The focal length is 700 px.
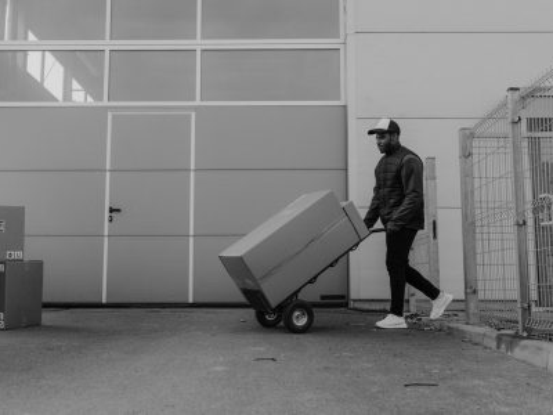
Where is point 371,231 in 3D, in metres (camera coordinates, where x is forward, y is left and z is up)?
(5.59, -0.75, -0.19)

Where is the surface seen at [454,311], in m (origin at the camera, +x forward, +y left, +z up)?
(7.01, -1.77, -1.04)

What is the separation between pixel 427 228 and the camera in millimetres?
6564

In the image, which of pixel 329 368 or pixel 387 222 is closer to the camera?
pixel 329 368

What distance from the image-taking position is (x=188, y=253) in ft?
25.0

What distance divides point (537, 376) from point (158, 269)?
4.80m

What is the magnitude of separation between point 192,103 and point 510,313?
4.39 metres

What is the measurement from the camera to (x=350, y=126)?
7.61m

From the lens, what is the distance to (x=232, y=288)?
7.58 m

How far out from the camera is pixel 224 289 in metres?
7.56

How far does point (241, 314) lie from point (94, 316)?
142 cm

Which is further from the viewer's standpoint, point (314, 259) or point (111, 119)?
point (111, 119)

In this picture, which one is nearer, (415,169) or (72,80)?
(415,169)

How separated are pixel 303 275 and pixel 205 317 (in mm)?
1699

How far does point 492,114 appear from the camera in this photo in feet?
16.2

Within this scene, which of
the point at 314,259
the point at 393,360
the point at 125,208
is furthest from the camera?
the point at 125,208

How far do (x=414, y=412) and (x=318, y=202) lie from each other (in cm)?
259

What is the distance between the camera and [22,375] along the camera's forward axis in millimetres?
3664

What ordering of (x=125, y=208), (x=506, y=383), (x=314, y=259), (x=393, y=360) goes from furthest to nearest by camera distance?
(x=125, y=208), (x=314, y=259), (x=393, y=360), (x=506, y=383)

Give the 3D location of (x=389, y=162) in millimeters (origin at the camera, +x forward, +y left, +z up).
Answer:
(5832, -937, 374)

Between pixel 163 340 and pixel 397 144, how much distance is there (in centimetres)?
249

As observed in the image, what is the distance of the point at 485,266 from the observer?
205 inches

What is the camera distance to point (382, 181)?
19.2ft
